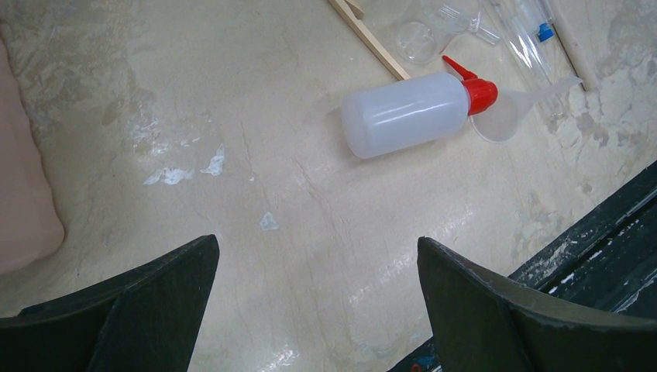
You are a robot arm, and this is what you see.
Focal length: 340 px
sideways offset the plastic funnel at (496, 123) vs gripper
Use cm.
Should be 18 cm to the right.
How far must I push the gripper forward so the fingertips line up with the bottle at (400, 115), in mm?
150 mm from the fingertips.
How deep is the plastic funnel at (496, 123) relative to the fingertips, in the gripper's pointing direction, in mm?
About 210 mm.
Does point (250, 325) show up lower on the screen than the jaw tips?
Yep.
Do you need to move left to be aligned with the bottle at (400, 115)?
nope
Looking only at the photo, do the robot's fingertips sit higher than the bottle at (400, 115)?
Nope.
